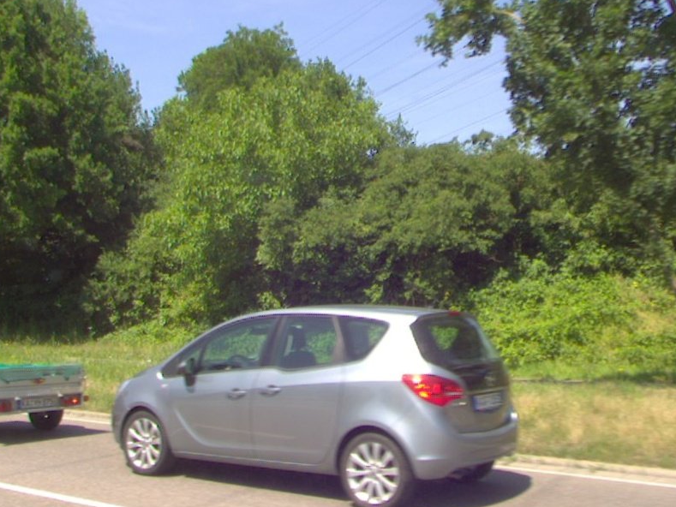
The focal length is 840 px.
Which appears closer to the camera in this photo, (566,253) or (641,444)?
(641,444)

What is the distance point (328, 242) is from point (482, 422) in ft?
47.5

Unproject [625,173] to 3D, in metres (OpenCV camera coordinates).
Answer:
(3.61, -0.95, 10.64)

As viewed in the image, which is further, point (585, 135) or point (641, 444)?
point (585, 135)

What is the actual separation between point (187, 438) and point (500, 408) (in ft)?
9.39

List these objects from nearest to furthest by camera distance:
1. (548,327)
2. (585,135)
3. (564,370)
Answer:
(585,135) → (564,370) → (548,327)

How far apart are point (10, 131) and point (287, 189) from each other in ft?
36.3

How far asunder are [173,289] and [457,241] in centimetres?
1263

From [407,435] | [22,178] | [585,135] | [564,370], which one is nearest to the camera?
[407,435]

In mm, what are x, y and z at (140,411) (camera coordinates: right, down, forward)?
(-1931, 1495, 8173)

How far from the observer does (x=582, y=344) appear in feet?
58.9

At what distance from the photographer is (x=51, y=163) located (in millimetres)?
28846

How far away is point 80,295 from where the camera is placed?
32.8 meters

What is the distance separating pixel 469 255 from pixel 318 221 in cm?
449

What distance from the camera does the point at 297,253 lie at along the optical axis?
21.9 m

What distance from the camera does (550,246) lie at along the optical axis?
21.5 m

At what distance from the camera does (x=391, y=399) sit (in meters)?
6.46

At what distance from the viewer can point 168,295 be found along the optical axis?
95.8ft

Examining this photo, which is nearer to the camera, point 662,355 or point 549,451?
point 549,451

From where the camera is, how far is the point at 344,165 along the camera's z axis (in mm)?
23773

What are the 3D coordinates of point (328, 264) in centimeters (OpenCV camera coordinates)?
(-24, 27, 2168)

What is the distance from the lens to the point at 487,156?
84.4 feet

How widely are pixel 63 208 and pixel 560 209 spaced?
59.9 feet
